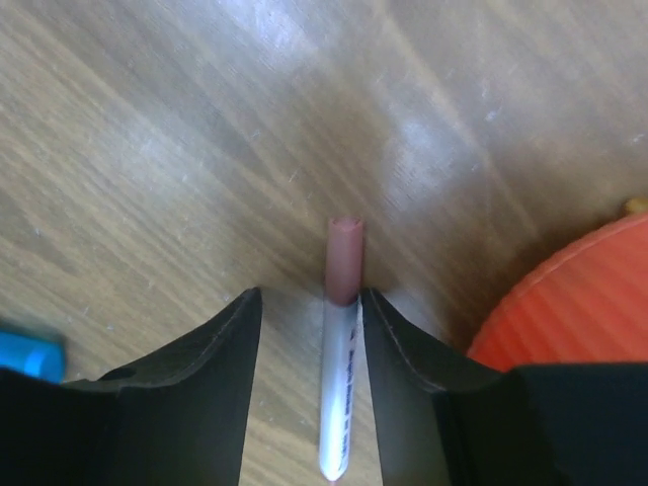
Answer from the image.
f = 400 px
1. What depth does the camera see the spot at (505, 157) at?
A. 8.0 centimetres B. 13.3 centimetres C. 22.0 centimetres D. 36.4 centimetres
B.
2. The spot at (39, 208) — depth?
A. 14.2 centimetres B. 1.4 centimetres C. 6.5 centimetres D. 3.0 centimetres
A.
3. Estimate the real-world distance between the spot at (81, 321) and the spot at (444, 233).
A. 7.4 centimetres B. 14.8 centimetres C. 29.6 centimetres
B.
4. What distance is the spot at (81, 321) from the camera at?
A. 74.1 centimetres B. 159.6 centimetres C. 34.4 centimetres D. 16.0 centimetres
D.
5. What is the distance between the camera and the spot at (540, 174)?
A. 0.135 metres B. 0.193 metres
A.
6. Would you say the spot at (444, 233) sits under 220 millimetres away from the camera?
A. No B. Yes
B.
